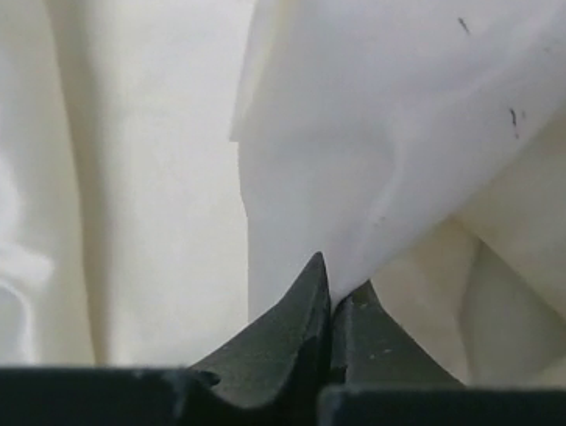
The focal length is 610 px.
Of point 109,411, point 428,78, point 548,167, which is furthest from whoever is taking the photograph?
point 548,167

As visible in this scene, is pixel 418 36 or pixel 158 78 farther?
pixel 158 78

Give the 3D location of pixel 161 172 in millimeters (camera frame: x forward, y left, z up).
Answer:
(243, 46, 16)

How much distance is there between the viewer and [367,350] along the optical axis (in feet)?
0.285

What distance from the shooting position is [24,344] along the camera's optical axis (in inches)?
9.53

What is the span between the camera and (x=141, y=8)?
0.792 ft

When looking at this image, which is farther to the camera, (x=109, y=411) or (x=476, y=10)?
(x=476, y=10)

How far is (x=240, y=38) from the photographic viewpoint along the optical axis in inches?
9.25

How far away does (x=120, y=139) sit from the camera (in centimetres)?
24.2

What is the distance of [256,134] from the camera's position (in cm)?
22.5

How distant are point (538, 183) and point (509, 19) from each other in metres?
0.069

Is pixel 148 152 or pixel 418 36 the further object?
pixel 148 152

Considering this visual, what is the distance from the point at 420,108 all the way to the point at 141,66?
116mm

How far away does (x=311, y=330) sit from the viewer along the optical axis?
97 mm

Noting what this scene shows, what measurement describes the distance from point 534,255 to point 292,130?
110 mm

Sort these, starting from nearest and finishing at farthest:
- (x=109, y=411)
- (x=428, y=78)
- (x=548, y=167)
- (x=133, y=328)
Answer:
(x=109, y=411), (x=428, y=78), (x=548, y=167), (x=133, y=328)

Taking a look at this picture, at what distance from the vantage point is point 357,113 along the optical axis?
186mm

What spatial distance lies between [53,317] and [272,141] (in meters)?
0.108

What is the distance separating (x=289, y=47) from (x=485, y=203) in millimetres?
94

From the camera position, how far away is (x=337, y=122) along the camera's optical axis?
18.9 cm

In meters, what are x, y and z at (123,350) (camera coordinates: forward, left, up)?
(0.258, 0.063, -0.055)

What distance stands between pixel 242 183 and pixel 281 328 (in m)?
0.144

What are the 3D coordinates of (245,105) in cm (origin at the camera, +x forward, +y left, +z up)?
(23.5, 1.4, 4.1)
